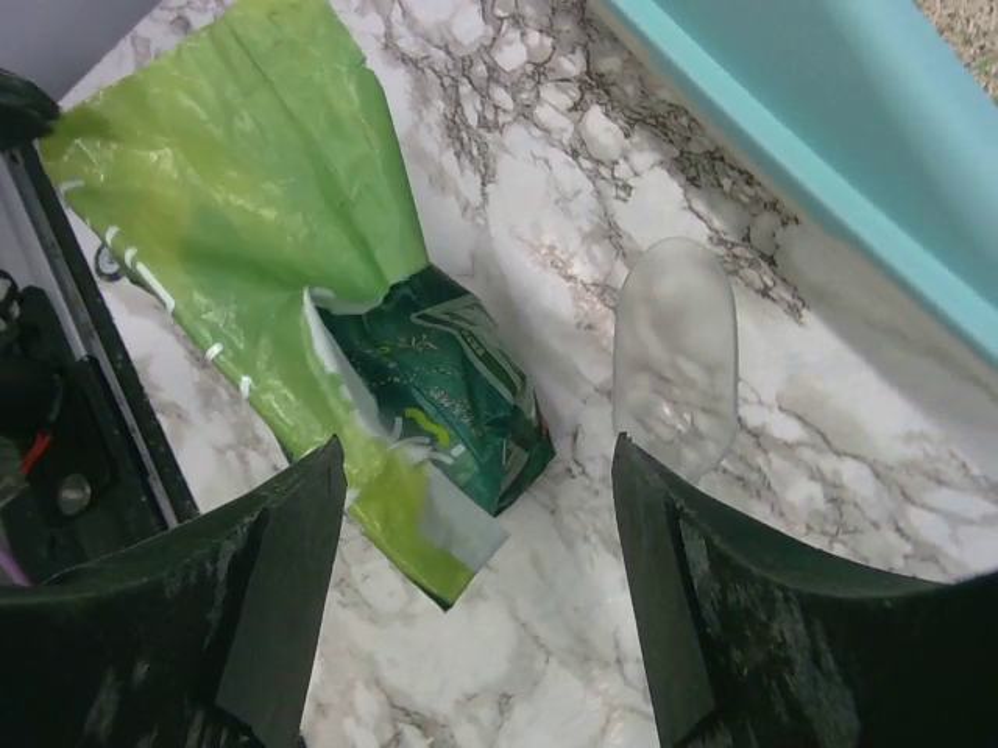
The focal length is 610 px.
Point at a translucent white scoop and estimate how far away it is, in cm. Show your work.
Pixel: (677, 326)
Edge pixels: (615, 361), (736, 361)
Span in the image = 736 - 615 = 121 px
True span ≈ 6.5 cm
Depth = focal length × true span / span in the image = 610 × 6.5 / 121 = 32.8 cm
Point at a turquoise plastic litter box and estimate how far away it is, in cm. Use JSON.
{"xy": [844, 97], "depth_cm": 21.7}
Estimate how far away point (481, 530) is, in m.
0.20
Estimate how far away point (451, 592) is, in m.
0.20
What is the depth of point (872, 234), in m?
0.23
